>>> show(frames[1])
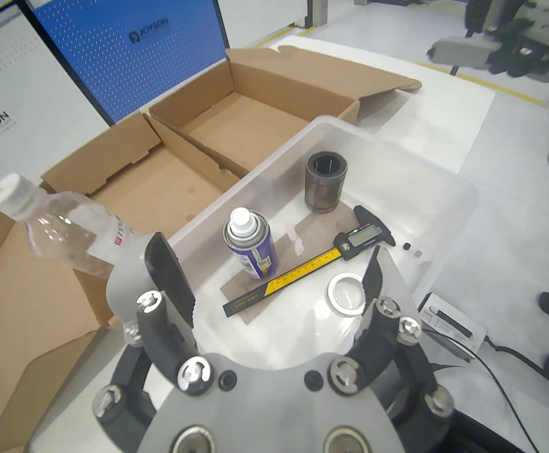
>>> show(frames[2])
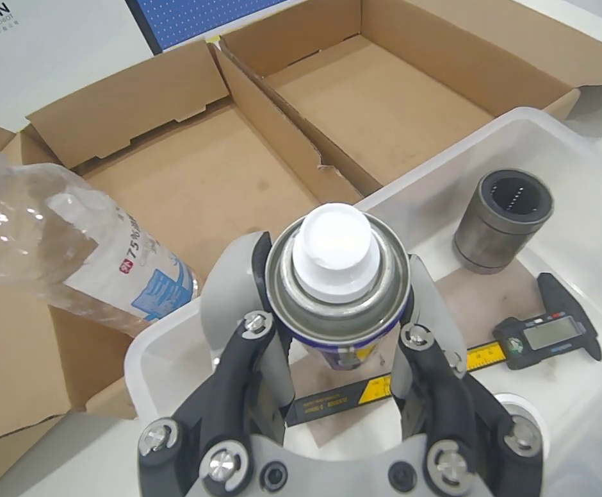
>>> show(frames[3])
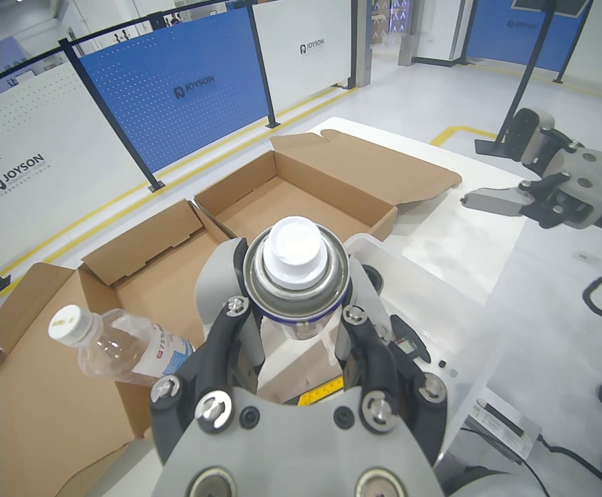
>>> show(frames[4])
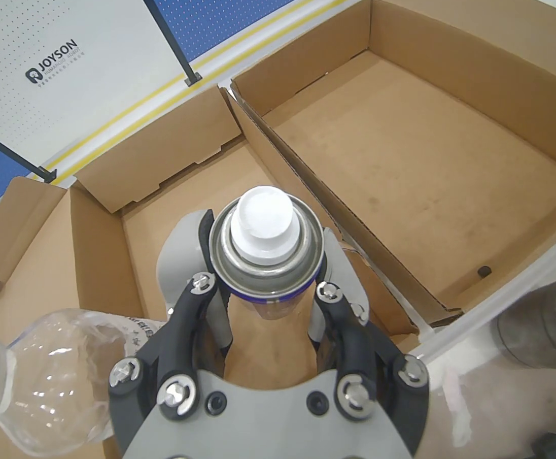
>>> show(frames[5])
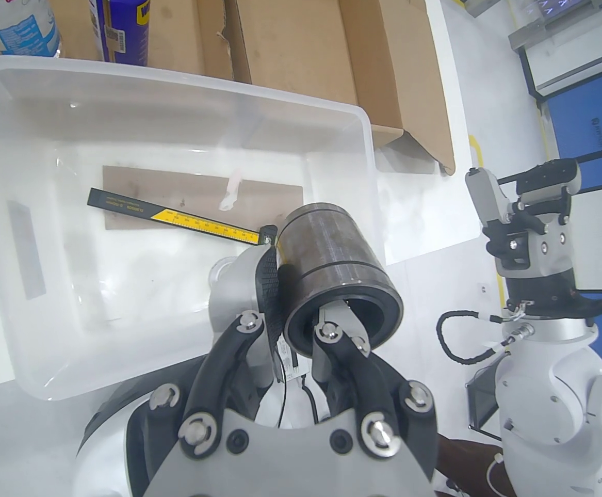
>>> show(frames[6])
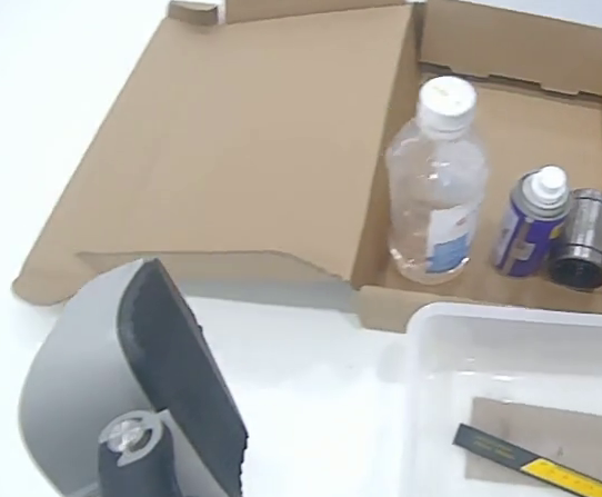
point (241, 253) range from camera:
0.35 m
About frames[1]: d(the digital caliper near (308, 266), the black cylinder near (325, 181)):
0.11 m
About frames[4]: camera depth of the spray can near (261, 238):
0.08 m
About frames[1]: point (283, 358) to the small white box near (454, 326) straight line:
0.91 m
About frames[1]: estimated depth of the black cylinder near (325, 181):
0.25 m
